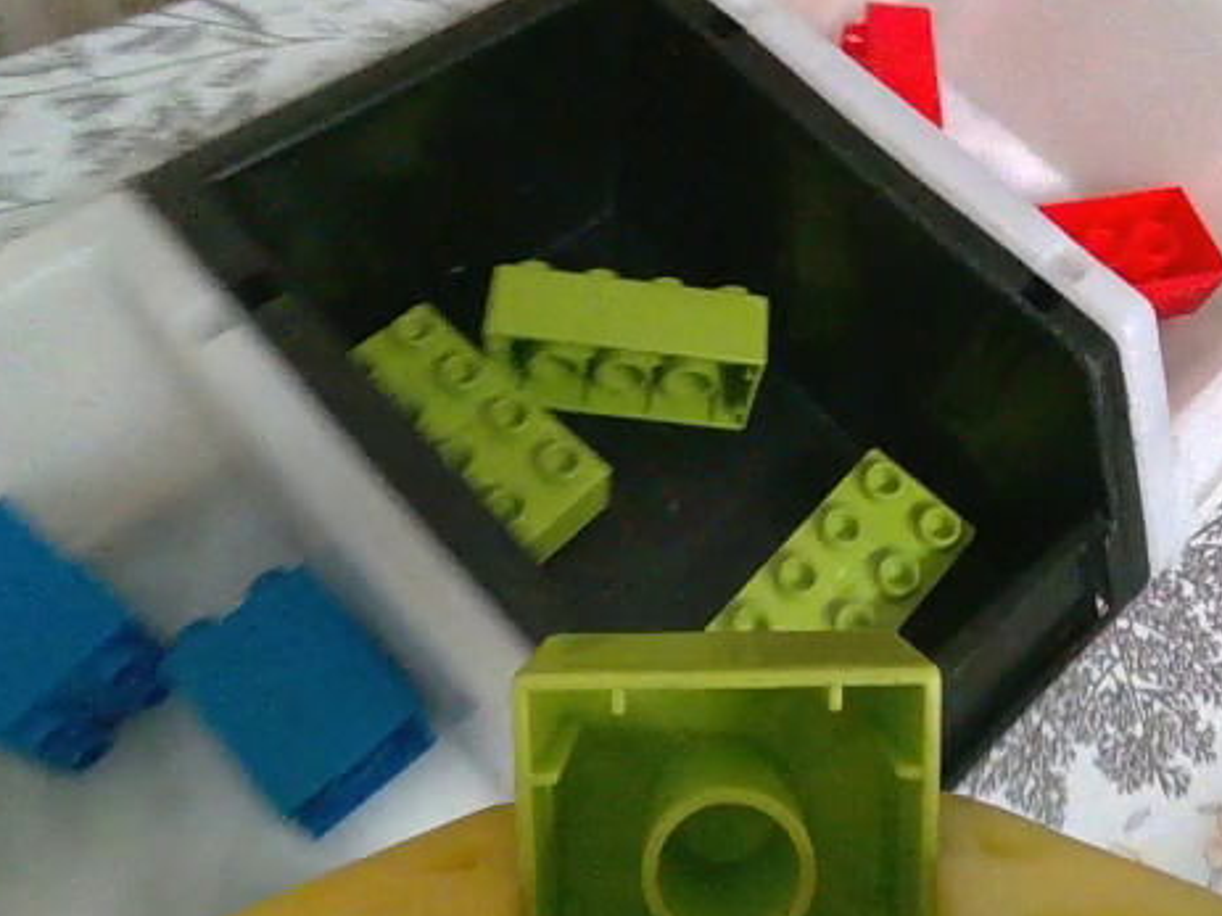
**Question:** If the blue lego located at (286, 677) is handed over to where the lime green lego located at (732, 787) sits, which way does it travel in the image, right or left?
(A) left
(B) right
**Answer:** B

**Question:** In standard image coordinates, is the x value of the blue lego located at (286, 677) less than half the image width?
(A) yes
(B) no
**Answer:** A

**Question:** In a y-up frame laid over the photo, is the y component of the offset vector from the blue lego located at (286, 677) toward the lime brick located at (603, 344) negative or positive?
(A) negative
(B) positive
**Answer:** B

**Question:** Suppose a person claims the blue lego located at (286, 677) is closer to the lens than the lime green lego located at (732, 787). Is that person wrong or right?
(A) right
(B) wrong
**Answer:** B

